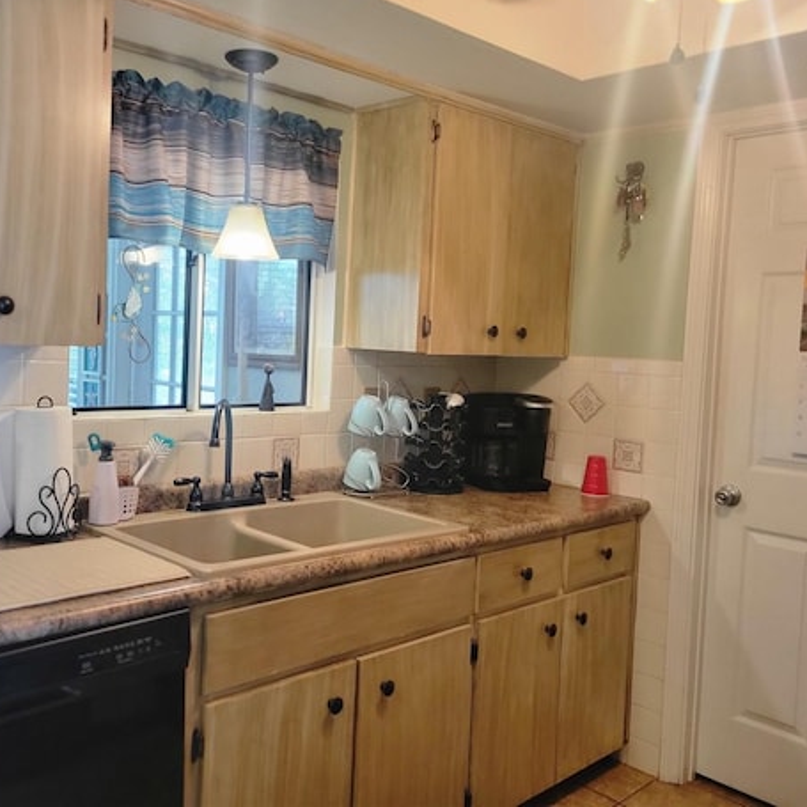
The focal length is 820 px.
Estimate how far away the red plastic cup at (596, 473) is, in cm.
287.5
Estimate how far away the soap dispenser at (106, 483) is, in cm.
209.8
